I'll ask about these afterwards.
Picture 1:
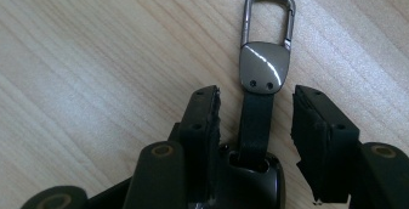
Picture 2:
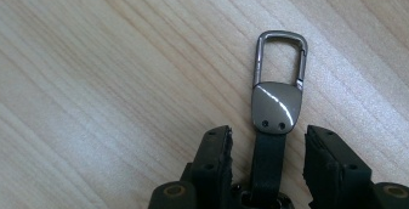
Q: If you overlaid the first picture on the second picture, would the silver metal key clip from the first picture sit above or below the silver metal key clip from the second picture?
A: Above.
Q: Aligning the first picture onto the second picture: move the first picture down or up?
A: Down.
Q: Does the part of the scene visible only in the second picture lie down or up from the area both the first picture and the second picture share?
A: Up.
